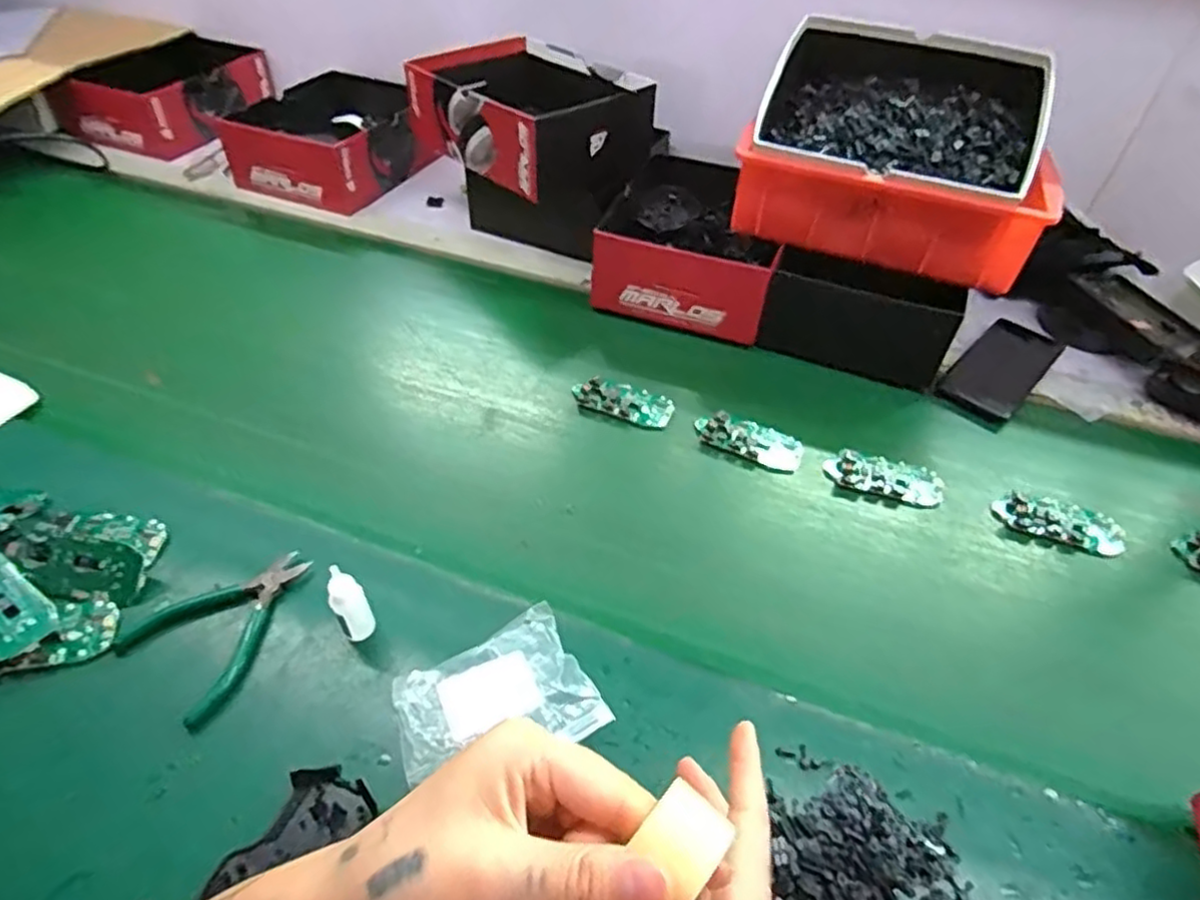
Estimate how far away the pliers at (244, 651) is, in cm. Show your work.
Edge pixels: (114, 651), (312, 562)
True size across the line of sight ≈ 15.1 cm
Size in the image = √((312 - 114)² + (651 - 562)²) = 217 px
Focal length ≈ 680 px
Depth = focal length × true size / size in the image = 680 × 15.1 / 217 = 47.3 cm
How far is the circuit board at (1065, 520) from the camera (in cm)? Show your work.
Edge pixels: (990, 504), (1125, 542)
True size across the line of sight ≈ 11.9 cm
Size in the image = √((1125 - 990)² + (542 - 504)²) = 140 px
Depth = focal length × true size / size in the image = 680 × 11.9 / 140 = 57.8 cm
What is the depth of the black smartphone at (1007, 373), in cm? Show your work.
Edge pixels: (1028, 328), (965, 411)
True size across the line of sight ≈ 10.9 cm
Size in the image = √((1028 - 965)² + (411 - 328)²) = 104 px
Depth = focal length × true size / size in the image = 680 × 10.9 / 104 = 71.3 cm
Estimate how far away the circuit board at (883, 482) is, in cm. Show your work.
Edge pixels: (822, 465), (943, 493)
True size across the line of sight ≈ 11.1 cm
Size in the image = √((943 - 822)² + (493 - 465)²) = 124 px
Depth = focal length × true size / size in the image = 680 × 11.1 / 124 = 60.9 cm
